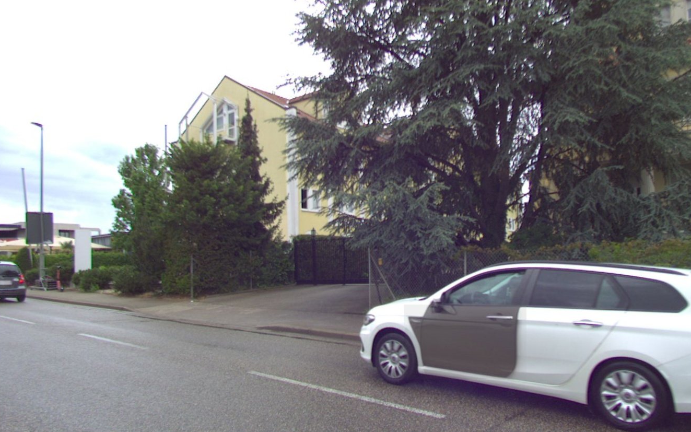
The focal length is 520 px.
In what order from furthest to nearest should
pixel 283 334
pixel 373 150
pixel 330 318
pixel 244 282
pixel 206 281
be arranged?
1. pixel 244 282
2. pixel 206 281
3. pixel 373 150
4. pixel 330 318
5. pixel 283 334

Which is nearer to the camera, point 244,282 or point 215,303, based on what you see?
point 215,303

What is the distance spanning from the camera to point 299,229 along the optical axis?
34855 mm

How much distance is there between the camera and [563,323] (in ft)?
15.7

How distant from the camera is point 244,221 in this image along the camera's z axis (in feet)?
67.3

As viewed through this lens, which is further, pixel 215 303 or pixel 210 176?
pixel 210 176

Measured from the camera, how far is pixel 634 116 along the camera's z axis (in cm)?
1152

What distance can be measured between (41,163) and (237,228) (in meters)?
15.8

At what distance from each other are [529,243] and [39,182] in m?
26.8

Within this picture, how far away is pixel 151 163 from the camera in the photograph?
47.0 meters

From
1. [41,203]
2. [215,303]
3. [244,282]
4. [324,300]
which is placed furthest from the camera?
[41,203]

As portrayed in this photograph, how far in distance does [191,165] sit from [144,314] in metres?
5.70

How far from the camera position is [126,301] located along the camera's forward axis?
20.2 meters

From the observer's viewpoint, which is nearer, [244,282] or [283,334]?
[283,334]

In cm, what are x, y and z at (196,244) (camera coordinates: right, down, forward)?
(-531, 100, 1884)

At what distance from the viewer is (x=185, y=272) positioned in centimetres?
1893

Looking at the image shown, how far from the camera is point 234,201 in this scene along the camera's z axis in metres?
20.4

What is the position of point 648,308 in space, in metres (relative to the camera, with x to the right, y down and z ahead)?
(2.63, 0.78, 4.37)

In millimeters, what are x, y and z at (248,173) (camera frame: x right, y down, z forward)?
(-4088, -1748, 22517)

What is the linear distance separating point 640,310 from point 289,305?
12.5 m

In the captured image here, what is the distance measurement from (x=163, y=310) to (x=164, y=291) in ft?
22.1

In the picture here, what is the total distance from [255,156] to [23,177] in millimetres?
18461

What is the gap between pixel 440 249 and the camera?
11.3 metres
